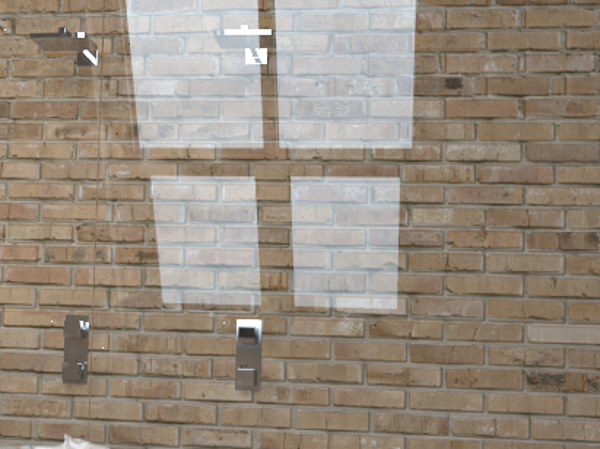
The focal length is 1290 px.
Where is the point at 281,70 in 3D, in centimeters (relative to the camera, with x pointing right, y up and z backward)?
(-5, 42, -360)

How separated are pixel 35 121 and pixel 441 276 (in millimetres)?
1207

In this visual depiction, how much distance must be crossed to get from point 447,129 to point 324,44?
1.33 ft

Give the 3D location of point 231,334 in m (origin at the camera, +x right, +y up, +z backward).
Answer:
(-0.19, -0.30, -3.54)

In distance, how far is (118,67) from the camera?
363 centimetres

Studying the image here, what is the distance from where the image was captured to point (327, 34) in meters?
3.61

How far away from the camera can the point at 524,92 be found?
356cm

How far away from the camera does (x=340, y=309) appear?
11.6 ft

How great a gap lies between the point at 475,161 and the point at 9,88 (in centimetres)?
131

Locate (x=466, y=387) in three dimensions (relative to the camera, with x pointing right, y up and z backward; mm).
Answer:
(431, -428, -3485)

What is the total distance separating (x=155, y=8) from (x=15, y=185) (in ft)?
2.11

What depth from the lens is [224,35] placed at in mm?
3626

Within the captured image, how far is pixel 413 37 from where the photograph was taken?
359 centimetres

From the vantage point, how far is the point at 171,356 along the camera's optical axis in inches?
139

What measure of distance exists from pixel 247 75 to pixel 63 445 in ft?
3.72

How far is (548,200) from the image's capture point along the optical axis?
3.52 m

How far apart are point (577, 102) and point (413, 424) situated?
0.95m

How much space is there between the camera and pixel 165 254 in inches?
141
